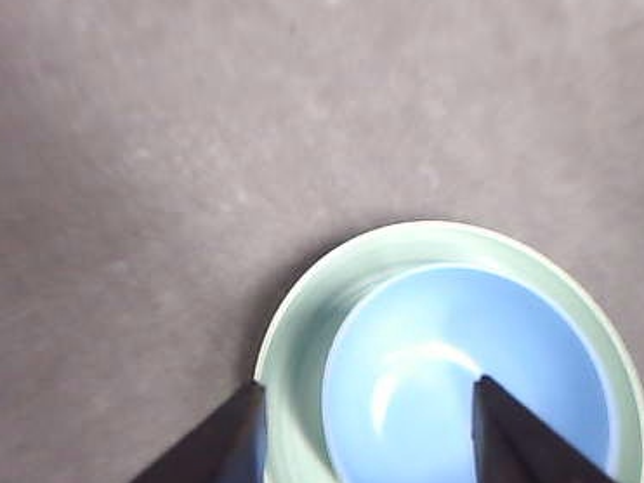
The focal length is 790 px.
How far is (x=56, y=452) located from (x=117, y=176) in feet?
0.471

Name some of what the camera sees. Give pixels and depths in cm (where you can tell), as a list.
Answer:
- blue bowl (464, 410)
- green plate (299, 370): 39.3 cm

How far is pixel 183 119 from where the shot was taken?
1.480ft

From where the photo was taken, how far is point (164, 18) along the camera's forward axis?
1.566ft

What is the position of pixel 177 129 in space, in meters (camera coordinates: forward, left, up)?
(0.448, 0.081, 0.063)

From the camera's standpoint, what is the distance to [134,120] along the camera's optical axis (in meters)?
0.445

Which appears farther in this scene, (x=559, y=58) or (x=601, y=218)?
(x=559, y=58)

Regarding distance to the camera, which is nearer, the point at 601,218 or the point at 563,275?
the point at 563,275

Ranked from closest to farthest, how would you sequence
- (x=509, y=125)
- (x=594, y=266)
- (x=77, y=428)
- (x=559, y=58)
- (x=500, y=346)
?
(x=77, y=428) < (x=500, y=346) < (x=594, y=266) < (x=509, y=125) < (x=559, y=58)

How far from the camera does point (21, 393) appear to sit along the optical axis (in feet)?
1.233

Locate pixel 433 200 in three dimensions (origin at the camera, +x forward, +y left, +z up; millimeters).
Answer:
(461, -66, 24)

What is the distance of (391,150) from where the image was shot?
1.541ft

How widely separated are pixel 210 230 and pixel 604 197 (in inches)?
9.64

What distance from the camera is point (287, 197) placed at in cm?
44.3

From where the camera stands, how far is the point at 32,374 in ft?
1.247

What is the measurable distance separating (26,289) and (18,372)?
4.1 centimetres

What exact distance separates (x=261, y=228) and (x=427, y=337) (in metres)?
0.108

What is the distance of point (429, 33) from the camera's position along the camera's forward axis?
1.682 feet
